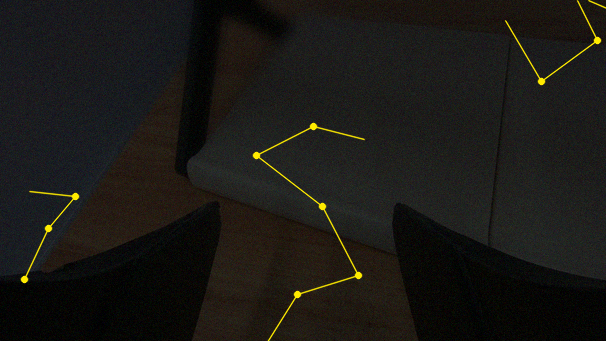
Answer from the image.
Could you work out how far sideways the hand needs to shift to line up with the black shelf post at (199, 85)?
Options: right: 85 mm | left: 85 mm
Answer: left: 85 mm
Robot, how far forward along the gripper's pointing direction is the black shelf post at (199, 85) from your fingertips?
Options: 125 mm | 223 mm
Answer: 125 mm
